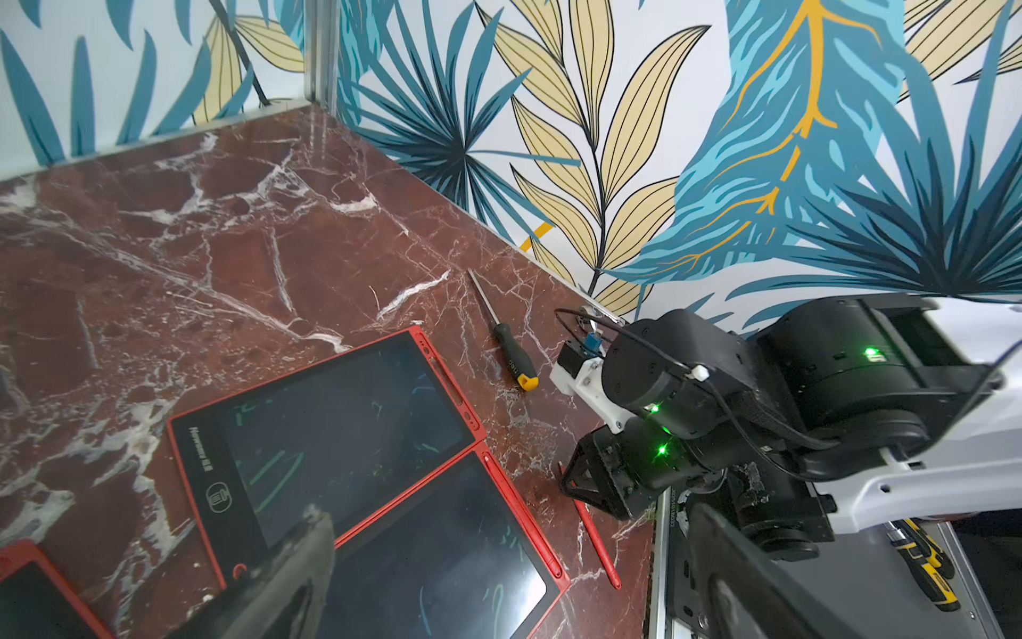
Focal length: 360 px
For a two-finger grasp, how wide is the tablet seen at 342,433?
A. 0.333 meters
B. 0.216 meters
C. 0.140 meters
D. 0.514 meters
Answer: C
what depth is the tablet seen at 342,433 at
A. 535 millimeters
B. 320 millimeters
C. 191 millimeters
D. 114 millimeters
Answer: B
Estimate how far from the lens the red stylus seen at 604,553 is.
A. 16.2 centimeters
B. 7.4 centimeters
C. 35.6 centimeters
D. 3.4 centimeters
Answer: C
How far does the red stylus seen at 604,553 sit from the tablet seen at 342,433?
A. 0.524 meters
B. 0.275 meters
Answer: B
